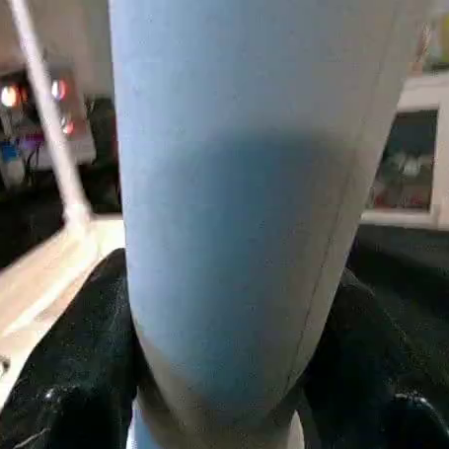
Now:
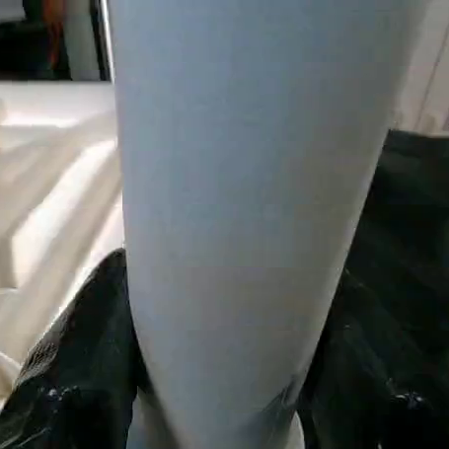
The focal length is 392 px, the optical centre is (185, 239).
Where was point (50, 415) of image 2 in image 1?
on the gripper
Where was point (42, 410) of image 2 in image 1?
on the gripper
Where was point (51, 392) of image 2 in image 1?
on the gripper
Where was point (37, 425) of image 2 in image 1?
on the gripper
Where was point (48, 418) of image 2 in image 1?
on the gripper
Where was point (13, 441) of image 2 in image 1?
on the gripper
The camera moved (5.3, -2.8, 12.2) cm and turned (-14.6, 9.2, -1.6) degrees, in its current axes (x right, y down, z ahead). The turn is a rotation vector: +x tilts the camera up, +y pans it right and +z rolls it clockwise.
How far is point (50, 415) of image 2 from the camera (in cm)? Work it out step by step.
Match in image 1: it moves with the camera, so can't triangulate
Depth: about 5.1 cm
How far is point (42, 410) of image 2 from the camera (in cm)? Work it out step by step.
Match in image 1: it moves with the camera, so can't triangulate
Depth: about 5.2 cm
